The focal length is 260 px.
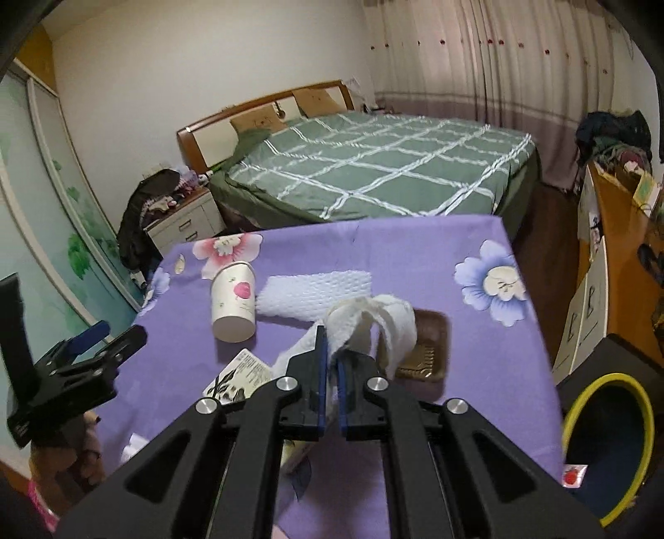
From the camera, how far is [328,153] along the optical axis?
57.10 inches

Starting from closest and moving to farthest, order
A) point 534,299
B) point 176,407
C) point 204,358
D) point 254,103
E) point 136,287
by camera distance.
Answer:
point 176,407 → point 204,358 → point 534,299 → point 136,287 → point 254,103

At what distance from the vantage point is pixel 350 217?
0.803 meters

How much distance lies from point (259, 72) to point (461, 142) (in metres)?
1.943

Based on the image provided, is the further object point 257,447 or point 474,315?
point 474,315

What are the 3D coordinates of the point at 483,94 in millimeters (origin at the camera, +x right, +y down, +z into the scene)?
(1621, -1861, 1824)

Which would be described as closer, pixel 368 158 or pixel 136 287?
pixel 368 158

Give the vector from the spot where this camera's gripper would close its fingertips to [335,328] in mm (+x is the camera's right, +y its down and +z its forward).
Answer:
(2, -10, -13)

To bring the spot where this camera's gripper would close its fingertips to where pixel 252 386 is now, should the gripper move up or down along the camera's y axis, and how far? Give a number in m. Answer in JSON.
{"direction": "down", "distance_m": 0.075}

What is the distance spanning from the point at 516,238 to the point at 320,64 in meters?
2.601

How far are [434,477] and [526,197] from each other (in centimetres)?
159.3

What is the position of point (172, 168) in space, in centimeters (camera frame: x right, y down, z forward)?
(-132.5, -86.6, 174.1)

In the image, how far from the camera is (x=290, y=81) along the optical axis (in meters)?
2.066

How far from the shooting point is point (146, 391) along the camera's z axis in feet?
0.854

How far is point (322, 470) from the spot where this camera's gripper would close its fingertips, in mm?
146

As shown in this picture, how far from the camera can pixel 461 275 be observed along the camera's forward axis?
0.304 metres

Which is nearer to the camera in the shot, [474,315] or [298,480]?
[298,480]

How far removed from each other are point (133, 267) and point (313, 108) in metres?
2.163

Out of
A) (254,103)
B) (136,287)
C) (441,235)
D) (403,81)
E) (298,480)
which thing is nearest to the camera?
(298,480)

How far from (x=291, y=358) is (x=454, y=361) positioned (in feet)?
0.660

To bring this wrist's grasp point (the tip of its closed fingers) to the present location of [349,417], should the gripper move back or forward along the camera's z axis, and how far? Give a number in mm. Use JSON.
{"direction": "back", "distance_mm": 63}

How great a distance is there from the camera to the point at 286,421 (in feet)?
0.211

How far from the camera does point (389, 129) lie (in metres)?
1.698

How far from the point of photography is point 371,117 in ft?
7.080

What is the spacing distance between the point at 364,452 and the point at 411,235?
0.295 metres

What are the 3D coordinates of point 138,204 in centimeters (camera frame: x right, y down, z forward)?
(-139.9, -48.8, 143.9)

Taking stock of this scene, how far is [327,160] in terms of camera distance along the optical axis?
1.322m
